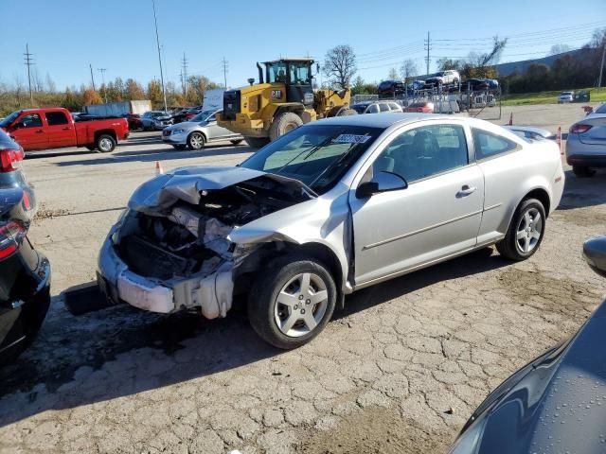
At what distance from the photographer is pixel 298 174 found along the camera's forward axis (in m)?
4.16

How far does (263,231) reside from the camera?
10.7 ft

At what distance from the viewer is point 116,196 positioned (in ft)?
31.3

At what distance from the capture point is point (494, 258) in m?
5.29

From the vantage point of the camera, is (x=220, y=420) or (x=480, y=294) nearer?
(x=220, y=420)

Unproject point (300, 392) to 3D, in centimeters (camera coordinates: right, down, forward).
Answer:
(-1, 105, 308)

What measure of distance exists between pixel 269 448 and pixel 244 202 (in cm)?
189

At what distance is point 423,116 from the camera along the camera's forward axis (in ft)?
14.8

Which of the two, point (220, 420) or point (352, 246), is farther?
point (352, 246)

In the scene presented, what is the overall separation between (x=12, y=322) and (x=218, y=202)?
5.44 ft

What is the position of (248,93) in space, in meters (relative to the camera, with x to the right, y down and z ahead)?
(-1.84, -4.53, 16.58)

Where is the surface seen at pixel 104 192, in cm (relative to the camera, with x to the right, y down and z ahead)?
(-410, -71, 1012)

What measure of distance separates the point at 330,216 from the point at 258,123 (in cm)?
1368

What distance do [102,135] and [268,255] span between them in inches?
741

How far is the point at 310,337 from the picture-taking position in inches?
141

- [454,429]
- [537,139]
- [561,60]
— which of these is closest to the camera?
[454,429]

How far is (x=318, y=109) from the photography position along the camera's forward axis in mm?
19625

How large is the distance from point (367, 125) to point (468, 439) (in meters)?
3.13

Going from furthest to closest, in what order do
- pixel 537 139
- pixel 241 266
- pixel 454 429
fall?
1. pixel 537 139
2. pixel 241 266
3. pixel 454 429

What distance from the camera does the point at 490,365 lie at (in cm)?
330

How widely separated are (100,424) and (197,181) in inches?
66.2

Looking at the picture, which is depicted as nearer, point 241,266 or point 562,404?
point 562,404

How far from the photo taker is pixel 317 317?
11.9 feet
